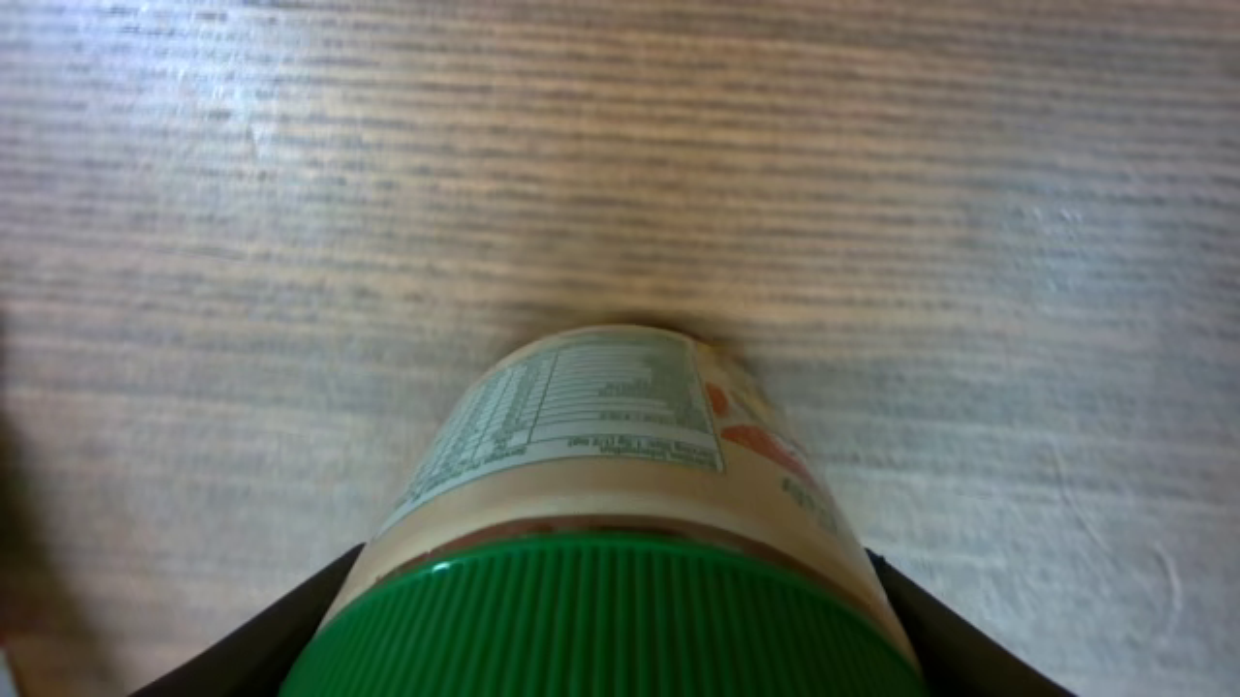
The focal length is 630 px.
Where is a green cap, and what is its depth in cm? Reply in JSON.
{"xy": [566, 612], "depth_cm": 5.2}
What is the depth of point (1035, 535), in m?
0.125
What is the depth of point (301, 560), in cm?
13.2
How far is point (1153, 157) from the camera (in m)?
0.100
